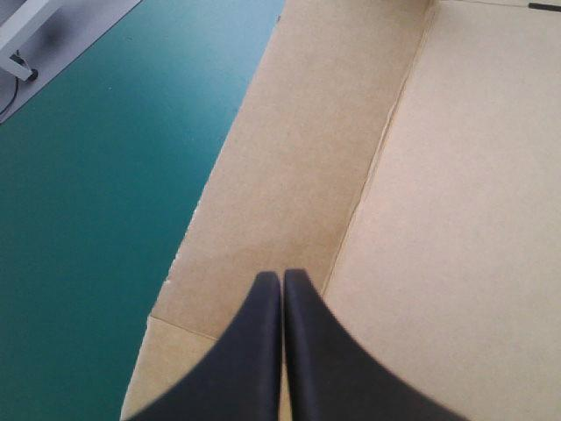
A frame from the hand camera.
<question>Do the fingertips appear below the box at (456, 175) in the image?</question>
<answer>yes</answer>
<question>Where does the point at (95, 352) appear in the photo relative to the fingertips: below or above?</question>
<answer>below</answer>
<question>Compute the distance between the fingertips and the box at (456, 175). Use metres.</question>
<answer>0.198 m</answer>
